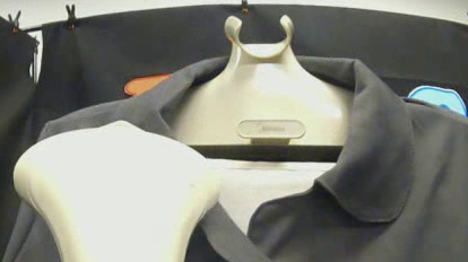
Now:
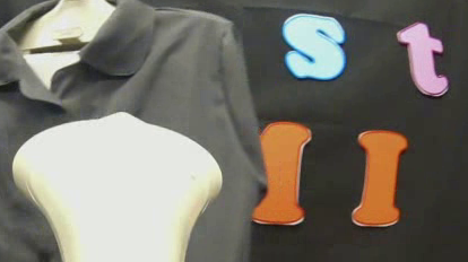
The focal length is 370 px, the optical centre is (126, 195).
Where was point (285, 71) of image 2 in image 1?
hidden
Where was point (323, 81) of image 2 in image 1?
hidden
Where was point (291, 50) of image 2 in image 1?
hidden
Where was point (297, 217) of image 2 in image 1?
out of view
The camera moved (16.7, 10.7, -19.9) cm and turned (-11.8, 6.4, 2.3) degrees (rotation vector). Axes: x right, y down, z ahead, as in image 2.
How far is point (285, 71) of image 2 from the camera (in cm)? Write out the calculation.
Match in image 1: hidden, so can't triangulate
Estimated depth ≈ 98.9 cm
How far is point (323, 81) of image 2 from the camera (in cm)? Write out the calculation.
Match in image 1: hidden, so can't triangulate
Estimated depth ≈ 96.2 cm
